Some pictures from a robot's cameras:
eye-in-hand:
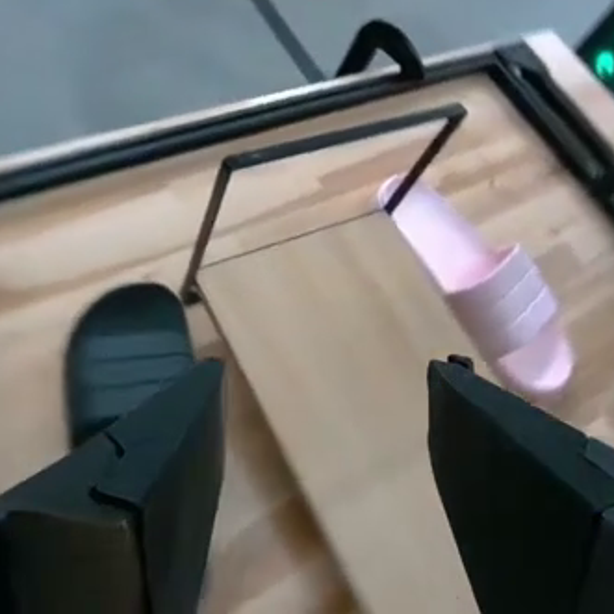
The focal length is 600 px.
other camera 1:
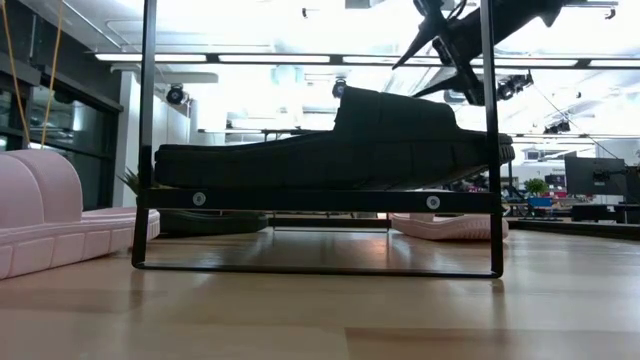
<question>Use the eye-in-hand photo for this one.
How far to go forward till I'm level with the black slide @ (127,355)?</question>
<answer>11.2 inches</answer>
